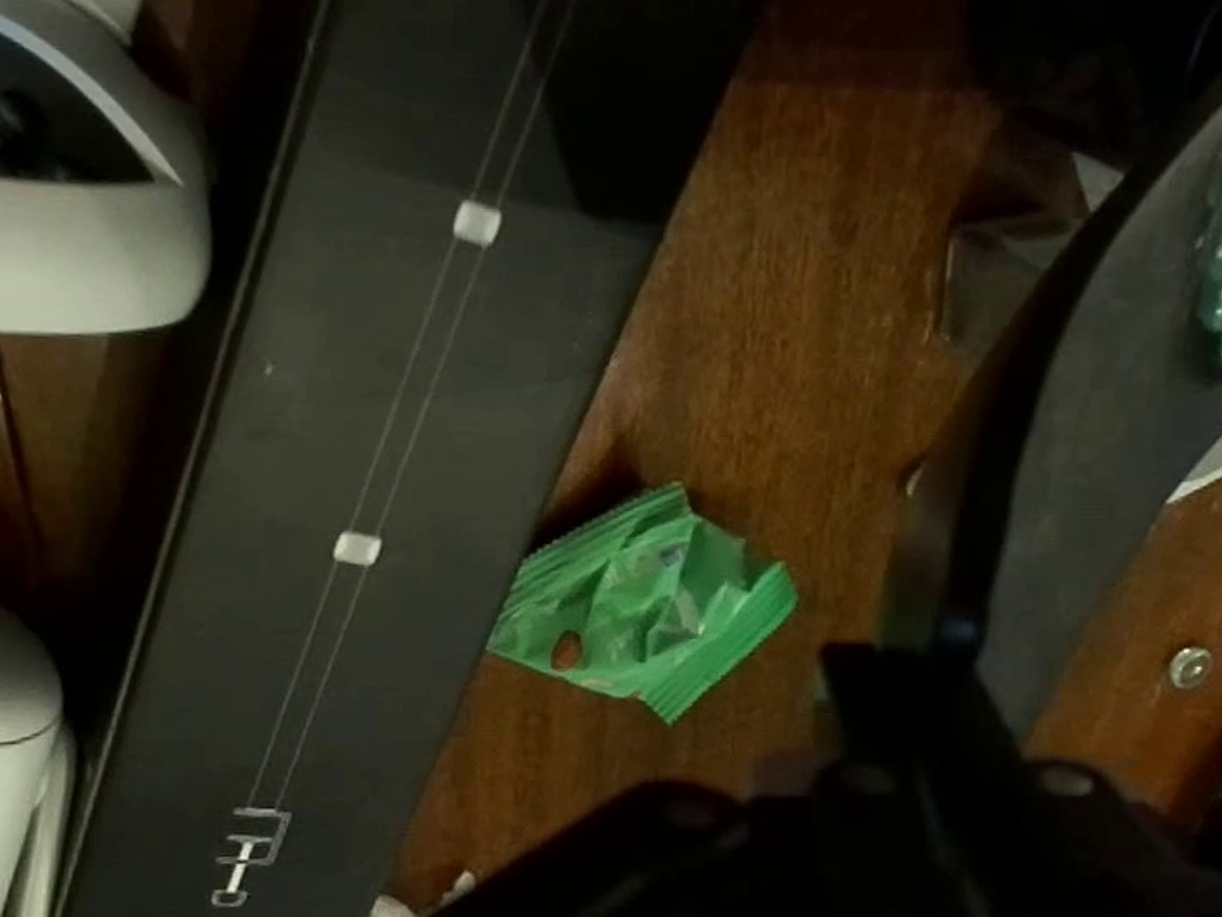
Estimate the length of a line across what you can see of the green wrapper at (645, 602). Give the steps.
Real size ≈ 6.9 cm
Endpoints: (581, 689), (708, 520)
Size in the image = √((708 - 581)² + (689 - 520)²) = 211 px
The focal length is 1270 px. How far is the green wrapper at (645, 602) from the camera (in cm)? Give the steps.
Distance = focal length · real size / size in the image = 1270 · 6.9 / 211 = 41.5 cm
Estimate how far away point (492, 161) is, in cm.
27.3
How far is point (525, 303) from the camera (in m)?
0.293
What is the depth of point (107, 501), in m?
0.349
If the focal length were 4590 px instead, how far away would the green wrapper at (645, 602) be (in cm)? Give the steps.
Distance = focal length · real size / size in the image = 4590 · 6.9 / 211 = 150.1 cm
